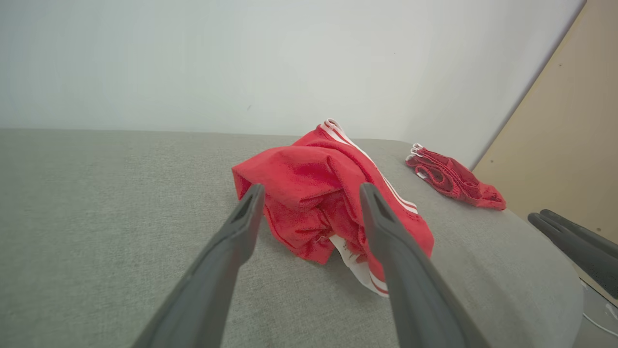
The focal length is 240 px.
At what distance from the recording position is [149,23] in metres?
0.40

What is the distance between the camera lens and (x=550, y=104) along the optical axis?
1012 mm

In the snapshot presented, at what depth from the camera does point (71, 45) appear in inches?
14.33

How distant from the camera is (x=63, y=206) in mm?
196

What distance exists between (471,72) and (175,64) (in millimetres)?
981

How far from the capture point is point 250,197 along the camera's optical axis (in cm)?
9.6

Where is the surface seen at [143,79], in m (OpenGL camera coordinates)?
(-0.326, 0.203, -0.439)

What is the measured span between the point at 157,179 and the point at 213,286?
24.3 centimetres

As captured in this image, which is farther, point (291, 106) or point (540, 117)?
point (540, 117)

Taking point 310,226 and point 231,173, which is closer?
point 310,226

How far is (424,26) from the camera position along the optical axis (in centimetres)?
65.5

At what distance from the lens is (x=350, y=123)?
0.73 metres

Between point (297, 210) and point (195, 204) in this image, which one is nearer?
point (297, 210)

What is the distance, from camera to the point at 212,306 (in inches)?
2.42

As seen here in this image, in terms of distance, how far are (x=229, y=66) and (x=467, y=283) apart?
0.57 meters

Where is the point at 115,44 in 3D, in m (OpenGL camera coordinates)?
(-0.347, 0.247, -0.392)

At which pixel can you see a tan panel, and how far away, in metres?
[570, 121], 0.959 metres
